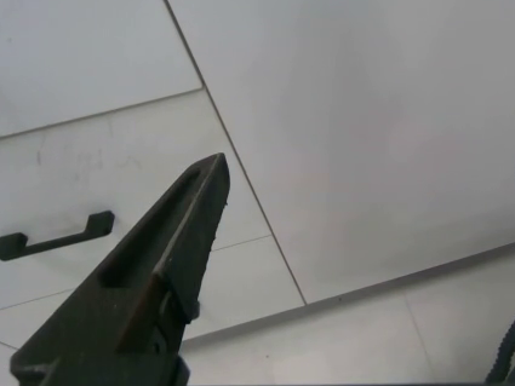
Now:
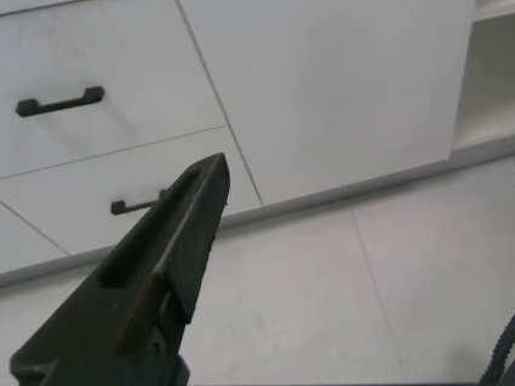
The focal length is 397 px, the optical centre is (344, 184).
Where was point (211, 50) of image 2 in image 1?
[258, 160]
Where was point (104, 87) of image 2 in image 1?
[115, 212]
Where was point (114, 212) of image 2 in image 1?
hidden
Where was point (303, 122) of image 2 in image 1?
[365, 223]
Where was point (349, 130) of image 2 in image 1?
[419, 224]
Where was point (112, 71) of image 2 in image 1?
[125, 193]
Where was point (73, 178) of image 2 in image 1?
hidden
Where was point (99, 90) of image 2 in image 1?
[109, 216]
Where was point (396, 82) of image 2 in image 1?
[484, 172]
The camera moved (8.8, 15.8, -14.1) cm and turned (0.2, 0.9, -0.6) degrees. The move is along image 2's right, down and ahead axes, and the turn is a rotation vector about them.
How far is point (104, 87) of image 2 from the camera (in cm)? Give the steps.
Match in image 1: (115, 212)
Lens distortion: small
Corrected for the turn = (115, 212) rotated by (-0.2, -0.9, 0.6) degrees = (106, 211)
Shift in y = 211 - 87 = 124 px
Pixels from centre = 211 - 184 = 27 px
Depth = (focal length * move down - pixels from centre * move ahead) / shift = (397 * 15.8 - 27 * (-14.1)) / 124 = (6272.6 - (-380.7)) / 124 = 6653.3 / 124 = 53.7 cm
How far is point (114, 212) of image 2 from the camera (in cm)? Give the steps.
Match in image 1: hidden, so can't triangulate
Depth by eye: about 67.6 cm
